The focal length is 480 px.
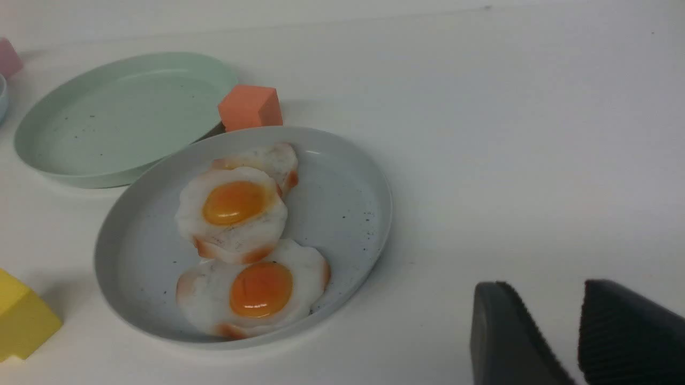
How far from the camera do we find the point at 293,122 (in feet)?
1.352

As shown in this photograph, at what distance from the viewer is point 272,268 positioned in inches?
11.23

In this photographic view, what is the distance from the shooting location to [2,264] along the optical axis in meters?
0.324

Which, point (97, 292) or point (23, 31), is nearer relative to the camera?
point (97, 292)

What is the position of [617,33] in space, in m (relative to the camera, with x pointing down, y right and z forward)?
(-0.160, 0.252, 0.464)

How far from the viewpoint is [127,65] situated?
1.581 feet

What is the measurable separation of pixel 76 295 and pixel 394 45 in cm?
35.9

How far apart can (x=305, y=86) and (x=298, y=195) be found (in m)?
0.151

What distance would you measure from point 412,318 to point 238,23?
421 millimetres

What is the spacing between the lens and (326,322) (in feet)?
0.885

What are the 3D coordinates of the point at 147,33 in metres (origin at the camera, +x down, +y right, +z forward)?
(-0.193, -0.235, 0.561)

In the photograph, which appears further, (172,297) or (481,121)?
(481,121)

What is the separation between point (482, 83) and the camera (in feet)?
1.399

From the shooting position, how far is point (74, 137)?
0.420 meters

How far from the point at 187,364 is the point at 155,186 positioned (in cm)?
14.3

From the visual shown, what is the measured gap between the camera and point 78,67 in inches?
20.54

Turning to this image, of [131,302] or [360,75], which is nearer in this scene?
[131,302]

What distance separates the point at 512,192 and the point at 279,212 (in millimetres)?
156

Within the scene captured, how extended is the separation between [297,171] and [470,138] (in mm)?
134

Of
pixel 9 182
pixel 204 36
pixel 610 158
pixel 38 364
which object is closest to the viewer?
pixel 38 364

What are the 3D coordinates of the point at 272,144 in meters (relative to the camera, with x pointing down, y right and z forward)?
(-0.043, -0.061, 0.371)

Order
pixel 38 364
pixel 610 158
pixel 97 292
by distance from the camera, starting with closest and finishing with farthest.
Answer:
pixel 38 364, pixel 97 292, pixel 610 158

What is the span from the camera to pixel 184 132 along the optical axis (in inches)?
16.14
